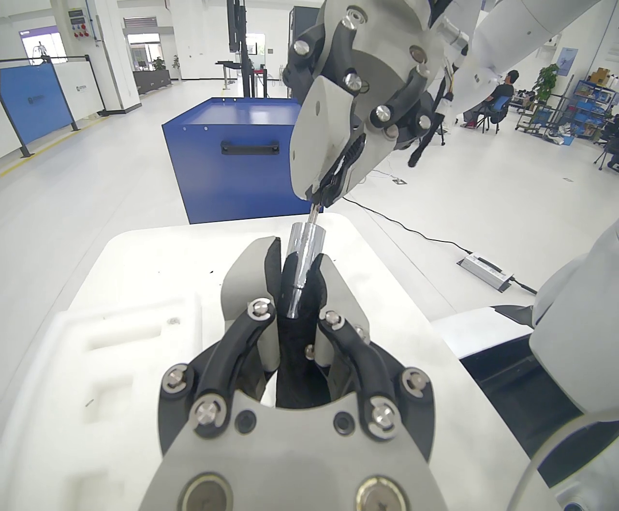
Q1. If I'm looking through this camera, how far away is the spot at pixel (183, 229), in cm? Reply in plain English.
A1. The camera sees the spot at pixel (183, 229) at a depth of 57.8 cm.

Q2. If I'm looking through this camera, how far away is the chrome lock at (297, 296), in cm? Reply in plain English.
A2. The camera sees the chrome lock at (297, 296) at a depth of 11.0 cm.

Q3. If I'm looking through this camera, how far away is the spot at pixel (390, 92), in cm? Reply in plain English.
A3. The camera sees the spot at pixel (390, 92) at a depth of 12.3 cm.

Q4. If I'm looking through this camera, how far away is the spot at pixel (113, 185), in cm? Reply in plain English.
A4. The camera sees the spot at pixel (113, 185) at a depth of 213.5 cm.

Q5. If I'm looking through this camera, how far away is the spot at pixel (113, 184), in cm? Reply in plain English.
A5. The camera sees the spot at pixel (113, 184) at a depth of 216.6 cm.

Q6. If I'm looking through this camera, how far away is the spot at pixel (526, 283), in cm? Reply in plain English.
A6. The camera sees the spot at pixel (526, 283) at a depth of 138.7 cm.

